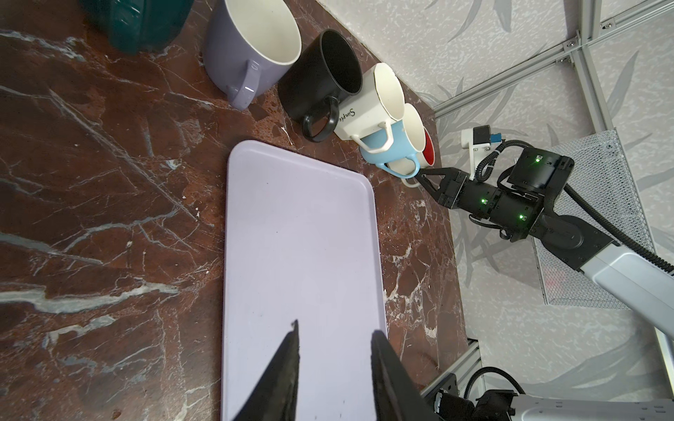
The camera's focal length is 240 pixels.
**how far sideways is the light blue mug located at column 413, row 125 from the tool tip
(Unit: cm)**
Estimate: 14.6cm to the right.

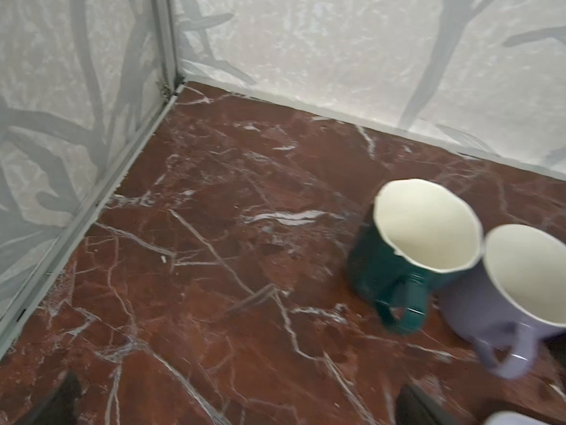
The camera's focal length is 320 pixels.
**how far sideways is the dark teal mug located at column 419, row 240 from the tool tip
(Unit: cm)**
Estimate: 17.2cm to the right.

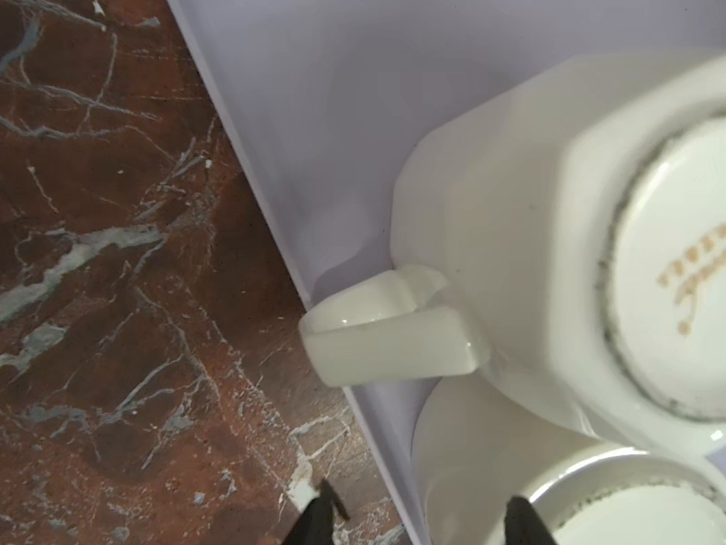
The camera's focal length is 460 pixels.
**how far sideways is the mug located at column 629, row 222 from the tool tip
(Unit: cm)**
Estimate: 3.1cm to the right.

